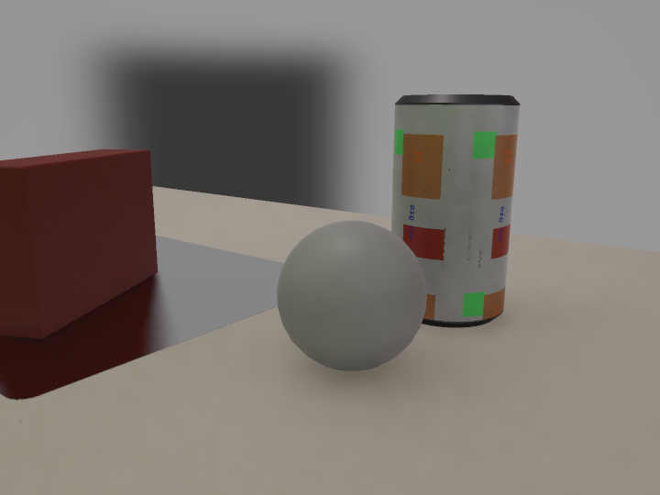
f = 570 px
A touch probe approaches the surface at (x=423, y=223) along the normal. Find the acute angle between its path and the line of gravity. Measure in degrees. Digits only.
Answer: 90
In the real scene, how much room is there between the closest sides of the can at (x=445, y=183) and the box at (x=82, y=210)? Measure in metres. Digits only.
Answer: 0.167
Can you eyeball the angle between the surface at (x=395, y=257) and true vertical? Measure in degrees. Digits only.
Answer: 40
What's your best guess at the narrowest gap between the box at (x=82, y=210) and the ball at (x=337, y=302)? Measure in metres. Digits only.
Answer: 0.123
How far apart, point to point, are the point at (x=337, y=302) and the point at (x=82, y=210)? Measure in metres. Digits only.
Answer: 0.173
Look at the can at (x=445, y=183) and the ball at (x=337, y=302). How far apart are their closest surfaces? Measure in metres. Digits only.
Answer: 0.029
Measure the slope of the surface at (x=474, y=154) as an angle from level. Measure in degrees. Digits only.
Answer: 90
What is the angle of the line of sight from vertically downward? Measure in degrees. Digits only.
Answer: 77
